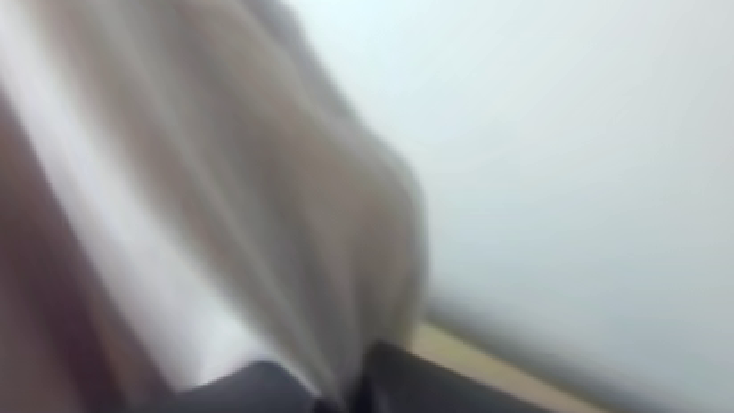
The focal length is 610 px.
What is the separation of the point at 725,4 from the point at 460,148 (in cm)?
29.8

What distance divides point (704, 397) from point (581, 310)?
185 millimetres

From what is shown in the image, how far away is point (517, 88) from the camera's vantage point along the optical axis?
55.1cm

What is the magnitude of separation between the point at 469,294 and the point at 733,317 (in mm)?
299

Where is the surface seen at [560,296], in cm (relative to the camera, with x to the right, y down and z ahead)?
(20.7, 9.7, 63.1)

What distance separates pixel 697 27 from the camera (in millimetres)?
439

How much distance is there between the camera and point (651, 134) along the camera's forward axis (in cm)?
50.3

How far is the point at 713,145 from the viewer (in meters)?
0.475

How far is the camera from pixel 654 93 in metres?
0.485

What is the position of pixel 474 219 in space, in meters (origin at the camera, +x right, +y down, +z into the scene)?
(0.114, 0.014, 0.644)

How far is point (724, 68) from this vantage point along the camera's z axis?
44.2 centimetres

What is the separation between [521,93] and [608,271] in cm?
20.3

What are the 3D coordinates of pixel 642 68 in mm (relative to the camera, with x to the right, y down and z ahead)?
(238, -118, 481)

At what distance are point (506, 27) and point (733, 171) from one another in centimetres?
24.5

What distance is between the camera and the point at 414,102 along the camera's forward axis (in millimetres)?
615

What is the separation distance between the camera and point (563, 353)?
0.661m

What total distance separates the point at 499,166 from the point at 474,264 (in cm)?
12.6

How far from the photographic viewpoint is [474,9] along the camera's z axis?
53.5 cm
